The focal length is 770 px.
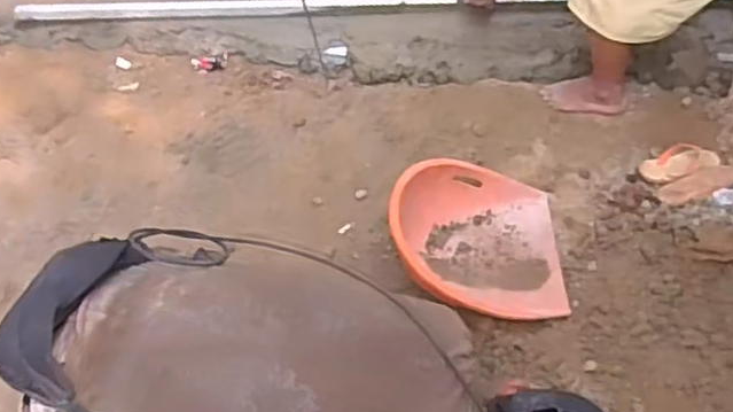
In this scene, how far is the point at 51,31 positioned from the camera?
8.383 feet

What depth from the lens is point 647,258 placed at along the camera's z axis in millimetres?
1731

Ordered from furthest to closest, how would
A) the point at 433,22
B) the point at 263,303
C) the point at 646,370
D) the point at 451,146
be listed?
the point at 433,22
the point at 451,146
the point at 646,370
the point at 263,303

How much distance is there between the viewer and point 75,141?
2.293 meters

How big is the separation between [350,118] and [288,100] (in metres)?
0.229

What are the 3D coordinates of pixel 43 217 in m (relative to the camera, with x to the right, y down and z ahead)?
(-0.876, 0.031, 2.074)

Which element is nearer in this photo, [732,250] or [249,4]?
[732,250]

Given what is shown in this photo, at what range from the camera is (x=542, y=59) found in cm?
228.1

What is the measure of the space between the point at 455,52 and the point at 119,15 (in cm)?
109.4

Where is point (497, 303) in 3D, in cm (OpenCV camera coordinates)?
(29.9, 22.3, 174.8)

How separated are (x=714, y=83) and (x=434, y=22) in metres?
0.843

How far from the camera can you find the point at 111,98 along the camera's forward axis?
2.382m

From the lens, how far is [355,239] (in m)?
1.926

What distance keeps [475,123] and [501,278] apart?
0.513 metres

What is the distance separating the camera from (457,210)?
6.263 feet

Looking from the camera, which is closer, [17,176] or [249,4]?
[17,176]

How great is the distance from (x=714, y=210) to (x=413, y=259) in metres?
0.705

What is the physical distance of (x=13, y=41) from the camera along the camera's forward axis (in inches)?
101.39

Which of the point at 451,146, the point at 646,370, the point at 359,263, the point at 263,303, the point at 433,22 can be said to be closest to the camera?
the point at 263,303

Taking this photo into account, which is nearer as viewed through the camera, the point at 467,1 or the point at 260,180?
the point at 260,180

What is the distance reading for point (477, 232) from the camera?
1.886 meters

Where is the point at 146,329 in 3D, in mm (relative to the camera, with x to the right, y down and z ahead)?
(-261, 147, 909)

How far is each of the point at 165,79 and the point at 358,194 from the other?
31.30 inches
